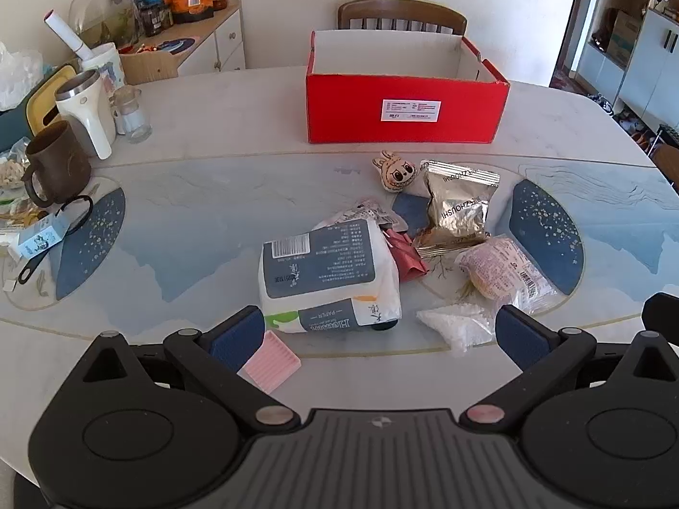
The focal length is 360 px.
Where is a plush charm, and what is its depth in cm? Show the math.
Pixel: (394, 174)
Opposite edges: (380, 180), (406, 160)
Span in pixels = sqrt((406 - 380)**2 + (180 - 160)**2) = 33 px
Physical span ~ 4.1 cm
Depth = focal length * physical span / span in pixels = 360 * 4.1 / 33 = 44.7 cm
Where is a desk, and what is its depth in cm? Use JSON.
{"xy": [202, 128], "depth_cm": 51.9}
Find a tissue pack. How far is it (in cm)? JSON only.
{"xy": [332, 275], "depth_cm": 28.9}
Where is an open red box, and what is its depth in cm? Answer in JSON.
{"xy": [406, 109], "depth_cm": 46.8}
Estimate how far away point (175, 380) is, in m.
0.081
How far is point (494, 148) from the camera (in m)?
0.523
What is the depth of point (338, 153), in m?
0.485
